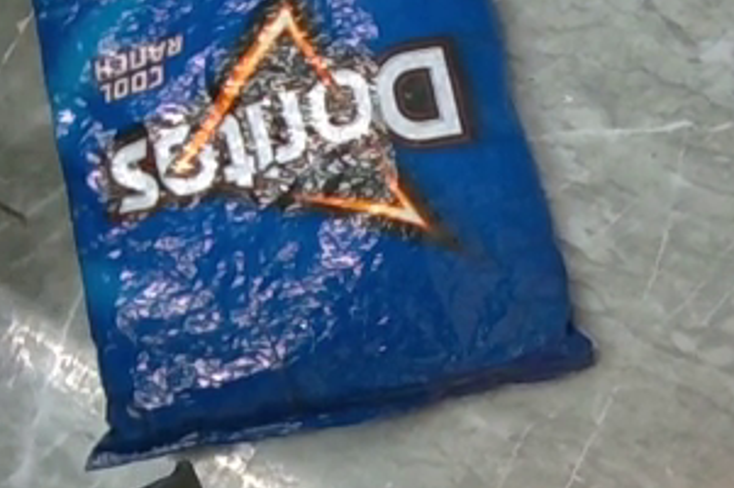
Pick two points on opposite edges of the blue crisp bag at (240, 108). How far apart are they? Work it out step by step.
True size ≈ 17.0 cm
Edges: (56, 134), (506, 73)
Apparent size = √((506 − 56)² + (134 − 73)²) = 454 px
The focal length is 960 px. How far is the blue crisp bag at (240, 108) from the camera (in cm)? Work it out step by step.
Distance from the camera = focal length × true size / apparent size = 960 × 17.0 / 454 = 35.9 cm
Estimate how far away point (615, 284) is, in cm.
35.6
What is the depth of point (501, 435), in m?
0.357
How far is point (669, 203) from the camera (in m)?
0.355
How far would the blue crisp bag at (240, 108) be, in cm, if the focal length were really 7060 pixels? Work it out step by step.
Distance from the camera = focal length × true size / apparent size = 7060 × 17.0 / 454 = 264.4 cm
